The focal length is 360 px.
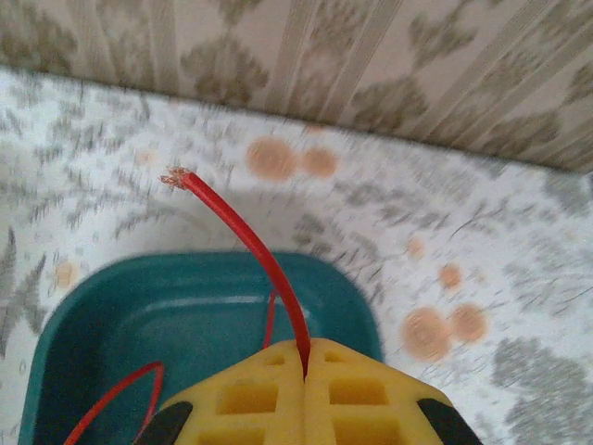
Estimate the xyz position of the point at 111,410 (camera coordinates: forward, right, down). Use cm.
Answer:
(20.4, -10.7, 10.7)

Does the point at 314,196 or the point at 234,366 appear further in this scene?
the point at 314,196

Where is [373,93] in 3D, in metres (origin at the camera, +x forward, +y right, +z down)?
(0.302, 0.062, -0.108)

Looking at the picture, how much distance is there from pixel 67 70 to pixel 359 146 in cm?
24.6

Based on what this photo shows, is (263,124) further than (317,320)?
Yes

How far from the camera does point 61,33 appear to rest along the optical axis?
254mm

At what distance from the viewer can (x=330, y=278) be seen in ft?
0.674

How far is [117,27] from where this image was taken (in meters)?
0.248

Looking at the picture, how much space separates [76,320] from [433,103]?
0.302 meters

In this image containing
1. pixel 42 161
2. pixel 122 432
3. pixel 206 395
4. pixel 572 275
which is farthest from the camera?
pixel 572 275

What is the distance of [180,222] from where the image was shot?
0.256 metres

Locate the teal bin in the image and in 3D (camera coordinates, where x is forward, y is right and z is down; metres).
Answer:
(111,296), at (0.186, -0.097, 0.038)

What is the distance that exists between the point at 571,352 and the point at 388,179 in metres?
0.209

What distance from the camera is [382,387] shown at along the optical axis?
0.225 ft

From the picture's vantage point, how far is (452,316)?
28.3 cm

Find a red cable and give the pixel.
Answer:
[243, 229]

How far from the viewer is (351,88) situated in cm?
29.8

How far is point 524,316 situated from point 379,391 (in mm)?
292

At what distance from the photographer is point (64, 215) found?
0.239 metres
